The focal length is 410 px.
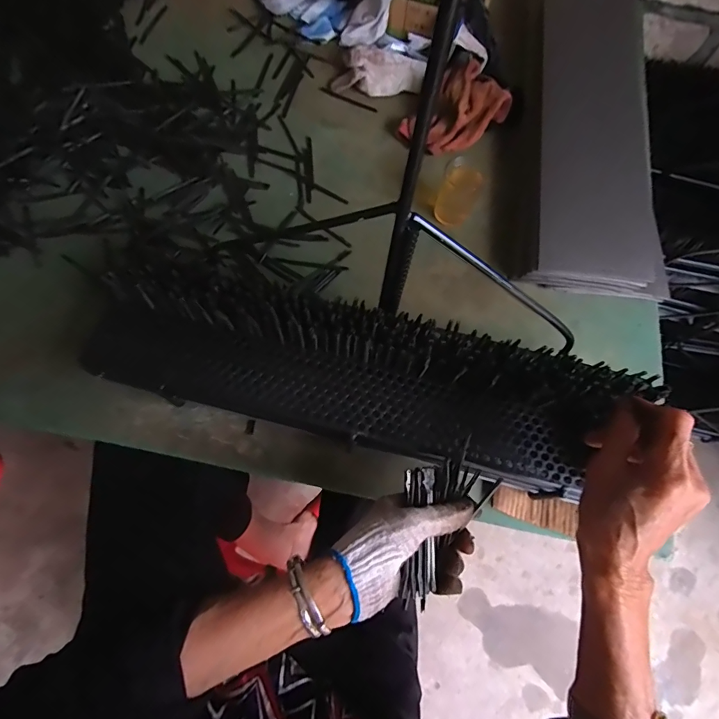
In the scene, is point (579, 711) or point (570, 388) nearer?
point (579, 711)

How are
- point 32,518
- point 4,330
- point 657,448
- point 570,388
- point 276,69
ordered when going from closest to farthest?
point 657,448 → point 570,388 → point 4,330 → point 276,69 → point 32,518

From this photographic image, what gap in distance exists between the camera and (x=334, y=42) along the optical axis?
0.720 meters

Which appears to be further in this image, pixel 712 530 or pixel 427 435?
pixel 712 530

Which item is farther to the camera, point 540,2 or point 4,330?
point 540,2

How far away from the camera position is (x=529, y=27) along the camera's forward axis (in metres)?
0.732

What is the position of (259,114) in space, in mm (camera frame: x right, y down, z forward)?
(-165, -402, 665)

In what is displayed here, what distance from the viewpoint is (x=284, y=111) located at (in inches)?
26.60

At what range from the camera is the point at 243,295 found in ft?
1.383

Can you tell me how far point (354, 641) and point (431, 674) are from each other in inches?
26.42

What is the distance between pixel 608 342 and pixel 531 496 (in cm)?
23.8

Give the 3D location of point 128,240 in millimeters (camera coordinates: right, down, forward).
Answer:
(-330, -171, 581)

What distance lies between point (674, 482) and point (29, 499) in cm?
129.1

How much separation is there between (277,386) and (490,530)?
2.764 feet

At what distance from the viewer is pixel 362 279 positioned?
572 millimetres

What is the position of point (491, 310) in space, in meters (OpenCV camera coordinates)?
(0.186, -0.069, 0.569)

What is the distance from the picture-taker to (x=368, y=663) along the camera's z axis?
1.381 ft

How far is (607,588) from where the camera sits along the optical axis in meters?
0.294

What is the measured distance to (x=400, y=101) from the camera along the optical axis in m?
0.701

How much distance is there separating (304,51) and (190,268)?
0.531 meters

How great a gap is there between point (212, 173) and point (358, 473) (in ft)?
1.633

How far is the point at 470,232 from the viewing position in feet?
2.026

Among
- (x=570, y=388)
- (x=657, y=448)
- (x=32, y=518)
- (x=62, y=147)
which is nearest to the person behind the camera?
(x=657, y=448)
